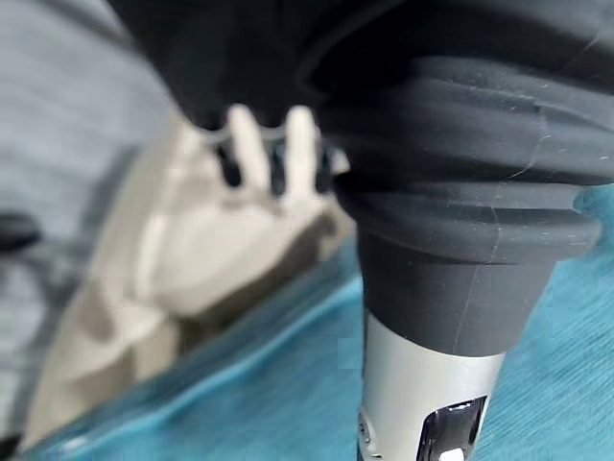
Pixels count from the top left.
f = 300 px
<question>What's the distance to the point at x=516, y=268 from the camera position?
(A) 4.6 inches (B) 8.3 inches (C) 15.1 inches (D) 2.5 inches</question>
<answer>D</answer>
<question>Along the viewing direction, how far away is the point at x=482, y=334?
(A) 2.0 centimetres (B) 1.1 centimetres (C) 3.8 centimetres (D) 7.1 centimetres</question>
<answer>D</answer>
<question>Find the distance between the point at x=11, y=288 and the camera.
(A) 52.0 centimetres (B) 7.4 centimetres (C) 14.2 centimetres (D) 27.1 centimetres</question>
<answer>A</answer>
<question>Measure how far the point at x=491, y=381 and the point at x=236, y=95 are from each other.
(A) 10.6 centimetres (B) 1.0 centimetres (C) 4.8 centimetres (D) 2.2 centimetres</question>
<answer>A</answer>
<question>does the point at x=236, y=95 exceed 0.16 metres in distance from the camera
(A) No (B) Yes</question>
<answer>A</answer>
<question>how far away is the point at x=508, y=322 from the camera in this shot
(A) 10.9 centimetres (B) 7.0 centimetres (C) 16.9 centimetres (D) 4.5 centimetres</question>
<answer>B</answer>
